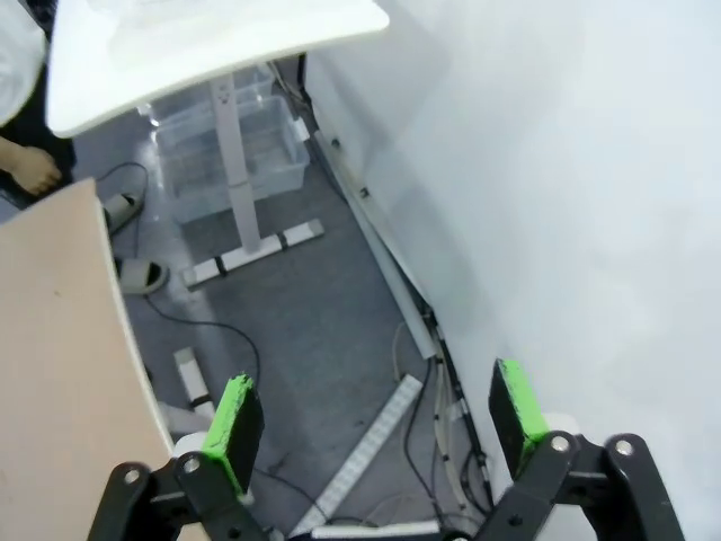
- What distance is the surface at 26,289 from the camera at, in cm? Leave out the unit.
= 40.3
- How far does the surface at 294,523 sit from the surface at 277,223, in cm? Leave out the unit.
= 102.9
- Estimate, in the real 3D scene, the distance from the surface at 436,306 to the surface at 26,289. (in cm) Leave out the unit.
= 108.4
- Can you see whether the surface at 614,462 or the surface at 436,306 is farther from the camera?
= surface at 436,306
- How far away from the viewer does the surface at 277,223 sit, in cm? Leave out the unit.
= 148.8
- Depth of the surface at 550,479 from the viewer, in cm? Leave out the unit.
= 7.5
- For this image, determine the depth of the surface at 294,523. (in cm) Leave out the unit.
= 108.4
